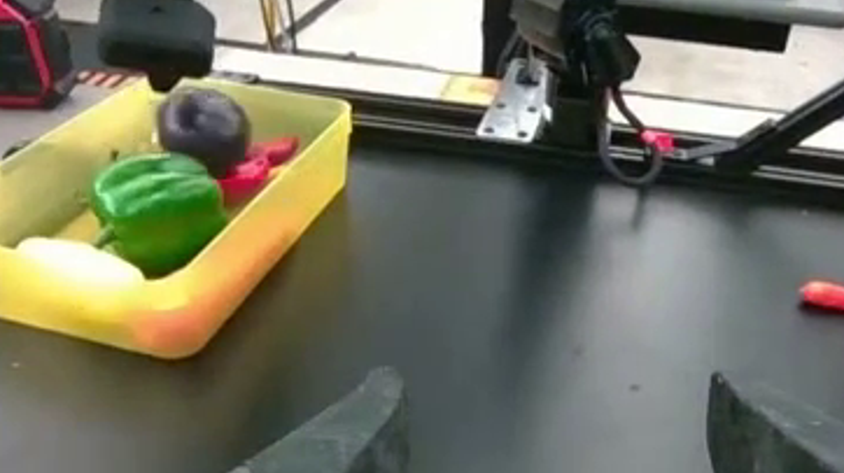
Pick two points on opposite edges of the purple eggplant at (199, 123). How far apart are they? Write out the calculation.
Actual span ≈ 7.0 cm
Edge pixels: (159, 103), (248, 149)
Span in the image = sqrt((248 - 159)^2 + (149 - 103)^2) = 100 px
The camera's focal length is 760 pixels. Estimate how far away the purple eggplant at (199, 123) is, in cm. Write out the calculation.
Distance = focal length * actual span / span in the image = 760 * 7.0 / 100 = 53.2 cm
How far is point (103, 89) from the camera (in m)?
2.726
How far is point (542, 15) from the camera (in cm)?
58.9
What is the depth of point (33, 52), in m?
2.454
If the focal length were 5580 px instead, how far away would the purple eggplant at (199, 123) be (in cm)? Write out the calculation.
Distance = focal length * actual span / span in the image = 5580 * 7.0 / 100 = 390.6 cm
